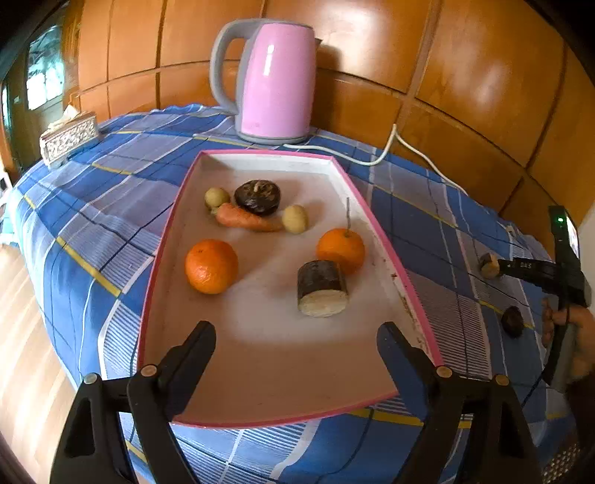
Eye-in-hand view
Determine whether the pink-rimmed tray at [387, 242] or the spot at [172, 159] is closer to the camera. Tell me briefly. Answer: Should be the pink-rimmed tray at [387, 242].
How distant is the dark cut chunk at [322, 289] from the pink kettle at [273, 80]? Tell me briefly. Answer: Estimated: 338 millimetres.
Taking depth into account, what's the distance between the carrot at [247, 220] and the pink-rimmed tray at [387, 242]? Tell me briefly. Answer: 126 millimetres
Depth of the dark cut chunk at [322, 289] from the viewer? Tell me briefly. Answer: Around 139 millimetres.
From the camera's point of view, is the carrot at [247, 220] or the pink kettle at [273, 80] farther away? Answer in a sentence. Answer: It's the pink kettle.
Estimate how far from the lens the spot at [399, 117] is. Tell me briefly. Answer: Approximately 410 millimetres.
